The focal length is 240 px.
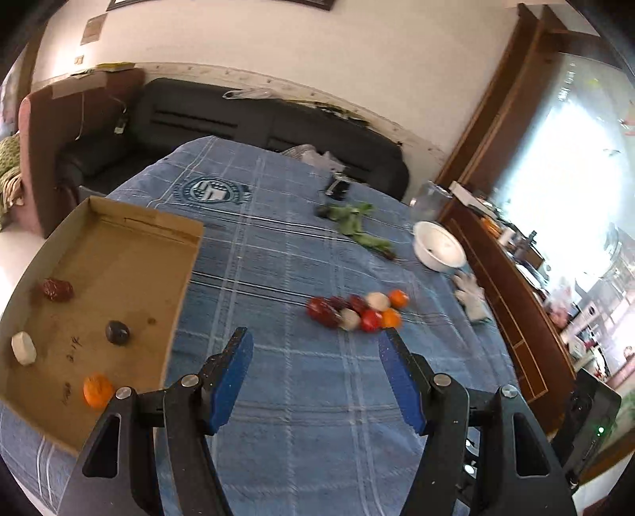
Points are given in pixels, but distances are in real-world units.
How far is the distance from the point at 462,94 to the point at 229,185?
1722 millimetres

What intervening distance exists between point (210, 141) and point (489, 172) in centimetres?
133.6

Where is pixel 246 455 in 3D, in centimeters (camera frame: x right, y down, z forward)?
(-6.2, 16.5, 16.1)

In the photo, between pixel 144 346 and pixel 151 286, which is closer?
pixel 144 346

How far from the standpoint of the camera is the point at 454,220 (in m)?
1.112

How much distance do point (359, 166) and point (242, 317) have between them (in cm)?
129.5

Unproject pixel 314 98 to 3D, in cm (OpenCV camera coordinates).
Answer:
(-1.1, -105.8, 126.5)

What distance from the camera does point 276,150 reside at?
4.038 ft

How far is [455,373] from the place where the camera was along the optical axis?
0.323 meters

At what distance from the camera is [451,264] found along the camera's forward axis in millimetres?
518

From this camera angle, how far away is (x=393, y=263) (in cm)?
47.1

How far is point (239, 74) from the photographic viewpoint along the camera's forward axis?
1.133m

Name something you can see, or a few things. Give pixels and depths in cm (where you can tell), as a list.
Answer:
- blue cloth (302,246): 40.1 cm
- cardboard box (181,278)

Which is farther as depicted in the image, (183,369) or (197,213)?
(197,213)

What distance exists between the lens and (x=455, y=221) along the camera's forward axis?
1103mm

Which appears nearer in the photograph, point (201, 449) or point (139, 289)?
point (201, 449)

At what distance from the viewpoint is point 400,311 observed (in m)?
0.385

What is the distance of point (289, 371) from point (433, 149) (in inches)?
68.91
